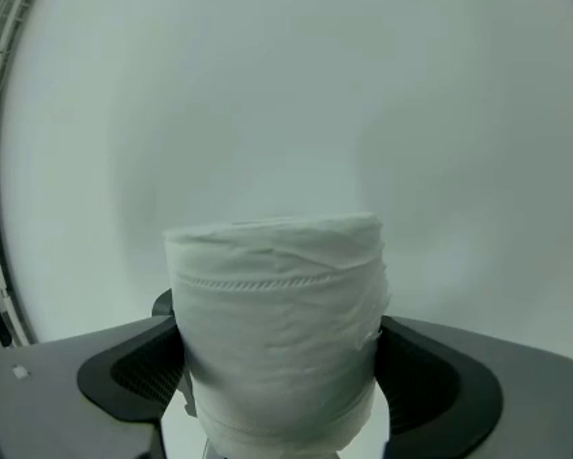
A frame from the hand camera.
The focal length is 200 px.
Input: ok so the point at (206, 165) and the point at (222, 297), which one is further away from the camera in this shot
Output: point at (206, 165)
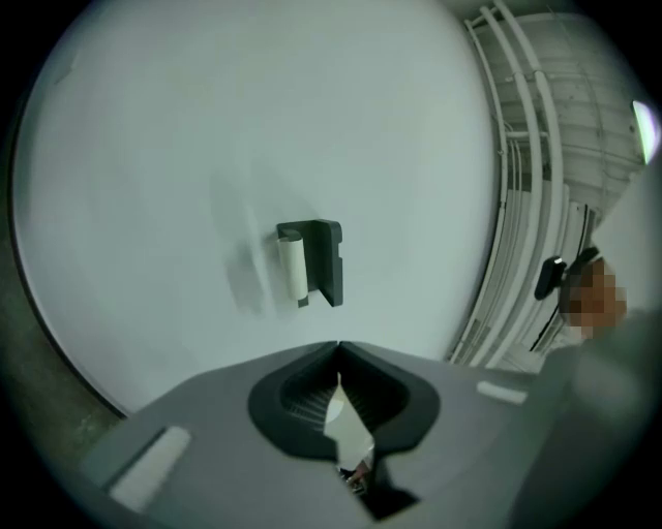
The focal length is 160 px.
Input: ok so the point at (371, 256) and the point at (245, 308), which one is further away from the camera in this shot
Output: point at (371, 256)
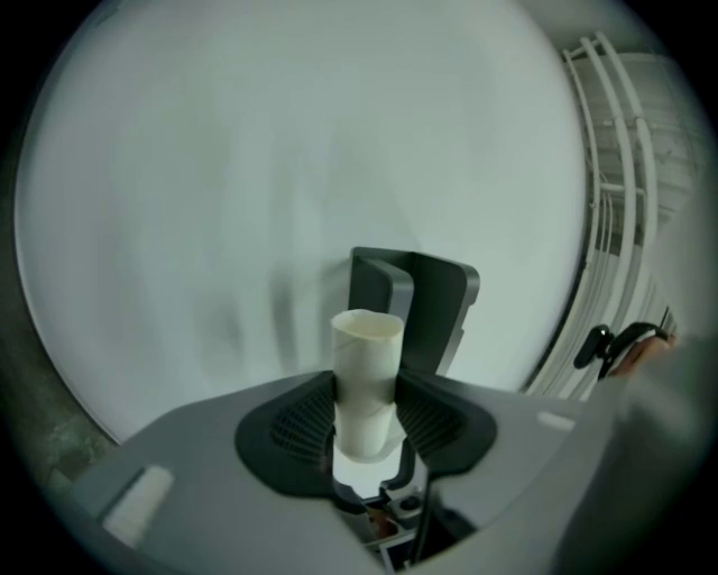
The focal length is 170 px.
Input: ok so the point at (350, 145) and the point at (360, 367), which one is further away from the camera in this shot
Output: point at (350, 145)
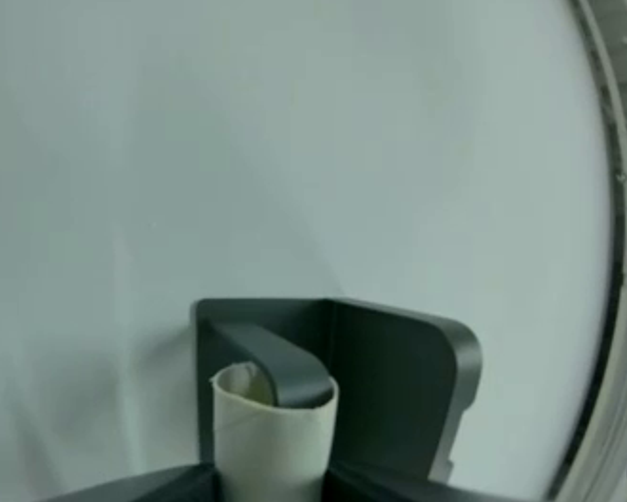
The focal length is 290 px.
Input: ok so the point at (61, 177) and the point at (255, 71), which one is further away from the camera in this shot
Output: point at (255, 71)
